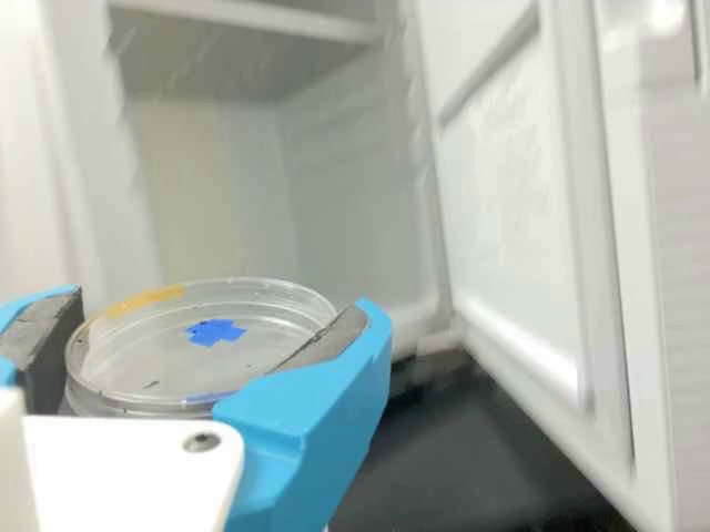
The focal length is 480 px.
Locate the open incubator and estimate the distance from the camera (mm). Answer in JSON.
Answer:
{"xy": [210, 210], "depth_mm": 635}

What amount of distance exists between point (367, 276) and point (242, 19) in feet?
0.99

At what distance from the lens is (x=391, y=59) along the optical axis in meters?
0.48

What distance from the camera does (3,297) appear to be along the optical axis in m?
0.29

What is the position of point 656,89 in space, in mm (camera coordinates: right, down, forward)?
(98, -59, 162)

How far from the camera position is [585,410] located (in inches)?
9.00

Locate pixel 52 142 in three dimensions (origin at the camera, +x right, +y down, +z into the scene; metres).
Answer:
(-0.195, -0.079, 0.311)

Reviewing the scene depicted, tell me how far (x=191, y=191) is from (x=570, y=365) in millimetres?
512

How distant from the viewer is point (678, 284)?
0.556 feet

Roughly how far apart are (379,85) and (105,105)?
283mm

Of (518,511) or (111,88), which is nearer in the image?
(518,511)

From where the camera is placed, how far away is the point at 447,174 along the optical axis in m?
0.43

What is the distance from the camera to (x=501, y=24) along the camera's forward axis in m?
0.26

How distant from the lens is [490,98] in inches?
11.79

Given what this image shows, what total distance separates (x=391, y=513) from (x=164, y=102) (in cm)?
53.5

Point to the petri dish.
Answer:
(254,321)

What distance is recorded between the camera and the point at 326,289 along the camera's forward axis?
664mm

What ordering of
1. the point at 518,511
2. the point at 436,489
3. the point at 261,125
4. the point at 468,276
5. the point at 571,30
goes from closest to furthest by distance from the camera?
1. the point at 571,30
2. the point at 518,511
3. the point at 436,489
4. the point at 468,276
5. the point at 261,125

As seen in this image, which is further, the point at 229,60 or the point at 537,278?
the point at 229,60
